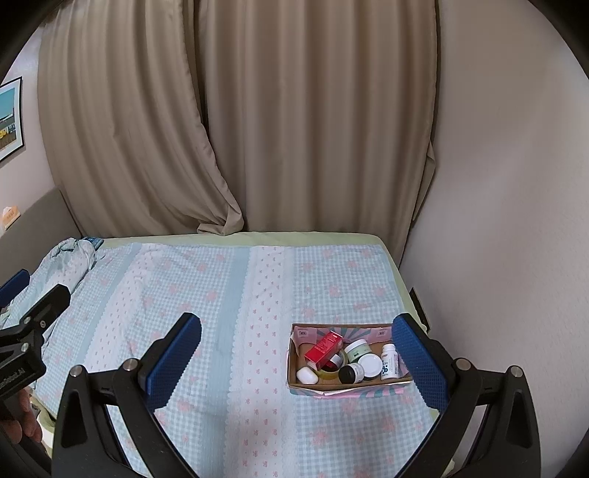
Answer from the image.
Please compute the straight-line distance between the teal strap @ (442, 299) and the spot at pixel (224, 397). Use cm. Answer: can't see any teal strap
What's the difference between how far the spot at pixel (180, 195) is and how far the white bottle @ (390, 362) is from the camera? Use cm. Answer: 40.7 centimetres
Find a white round lid and give the pixel. Answer: (370, 364)
Given 20 centimetres, is the spot at pixel (166, 407) nearer the camera than that? Answer: no
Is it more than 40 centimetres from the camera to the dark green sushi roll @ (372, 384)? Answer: dark green sushi roll not found
